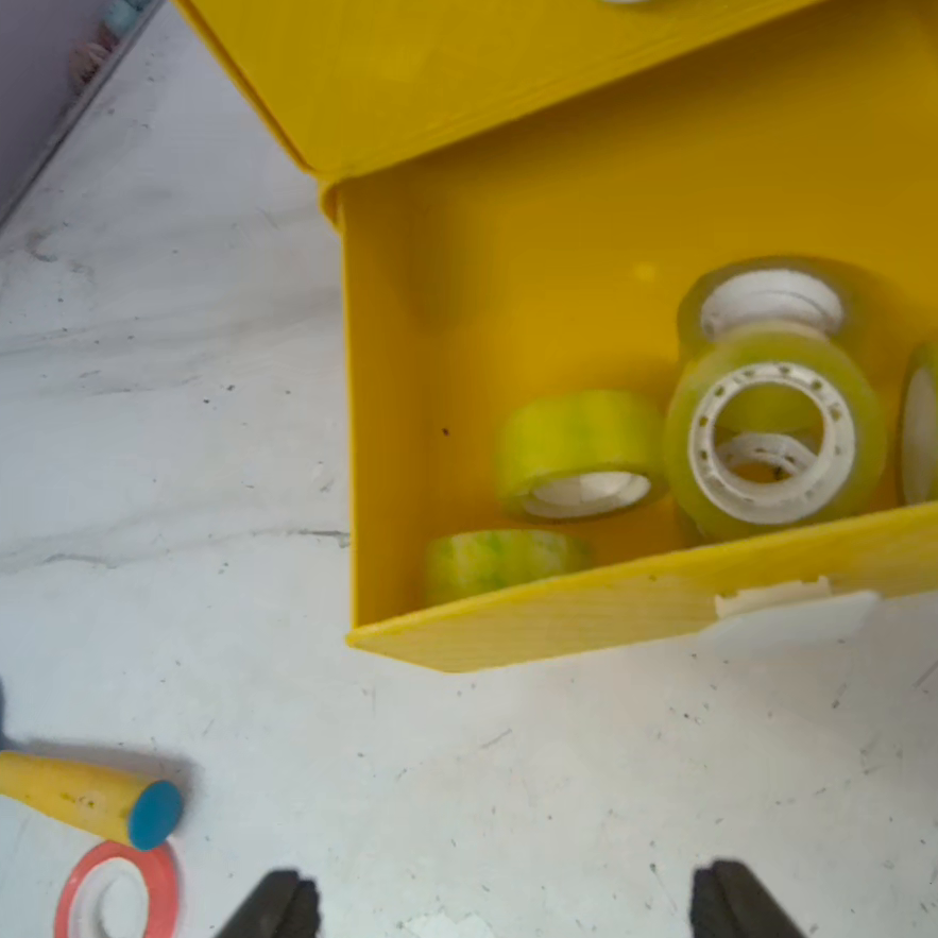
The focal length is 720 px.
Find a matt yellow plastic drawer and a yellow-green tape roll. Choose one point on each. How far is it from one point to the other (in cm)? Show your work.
Matt yellow plastic drawer: pixel (883, 102), depth ≈ 22.3 cm
Yellow-green tape roll: pixel (578, 447), depth ≈ 17.5 cm
Offset across the image ≈ 14.4 cm
Depth offset = 22.3 - 17.5 = 4.8 cm
Straight-line distance = √(offset across the image² + depth offset²) = √(14.4² + 4.8²) = 15.2 cm
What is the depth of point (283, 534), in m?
0.342
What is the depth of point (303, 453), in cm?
35.5
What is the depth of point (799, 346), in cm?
15.9
